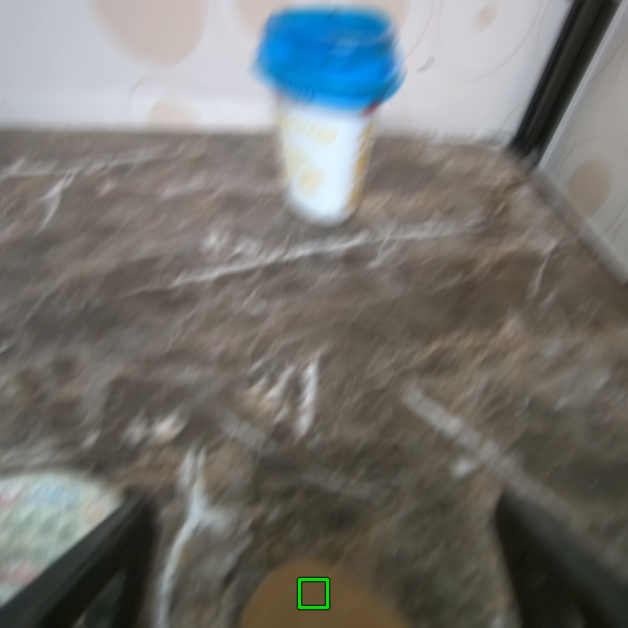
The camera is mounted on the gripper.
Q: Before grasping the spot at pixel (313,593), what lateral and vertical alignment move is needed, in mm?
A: 5mm left / 58mm down
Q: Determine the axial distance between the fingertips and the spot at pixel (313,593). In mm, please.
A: 11mm
